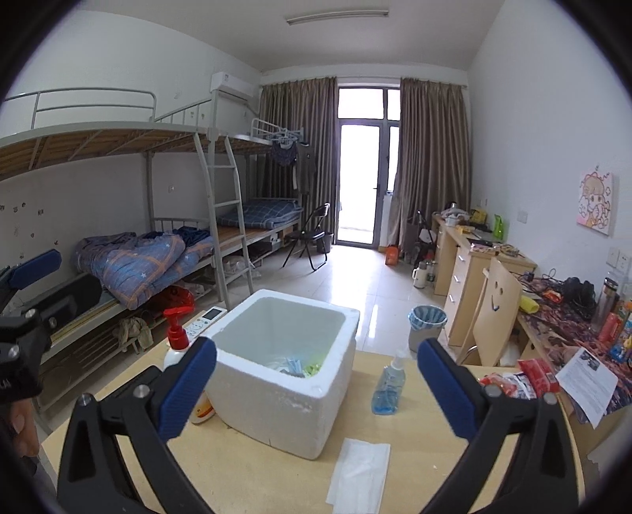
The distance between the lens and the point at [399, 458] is 0.25 m.
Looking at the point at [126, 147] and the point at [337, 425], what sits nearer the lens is the point at [337, 425].
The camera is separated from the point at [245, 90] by 2.77 m.
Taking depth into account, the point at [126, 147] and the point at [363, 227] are 3.30 m apart.
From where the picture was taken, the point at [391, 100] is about 2.84 m away.
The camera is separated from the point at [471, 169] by 2.67 m.
